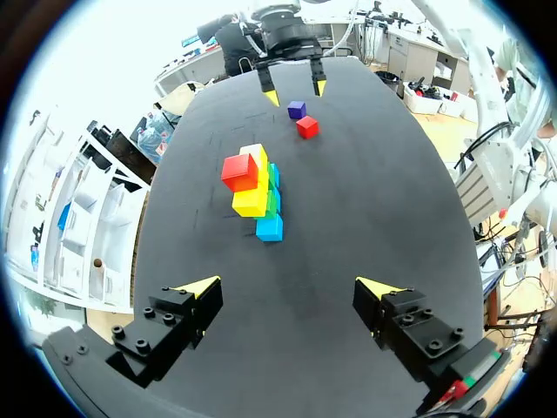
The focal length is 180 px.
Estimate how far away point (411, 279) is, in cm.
20.0
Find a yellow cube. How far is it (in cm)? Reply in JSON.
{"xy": [256, 150], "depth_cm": 22.7}
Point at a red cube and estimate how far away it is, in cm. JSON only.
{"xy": [238, 176], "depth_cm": 17.8}
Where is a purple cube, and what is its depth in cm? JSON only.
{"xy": [297, 108], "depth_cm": 34.2}
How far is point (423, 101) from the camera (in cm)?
115.0
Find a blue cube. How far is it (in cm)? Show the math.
Position in the image: (270, 228)
Opposite edges: (269, 219), (269, 241)
Apparent size = 241 - 219 = 22 px
True size ≈ 3.1 cm
Depth = focal length · true size / apparent size = 180 · 3.1 / 22 = 25.4 cm
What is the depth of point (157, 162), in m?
1.67
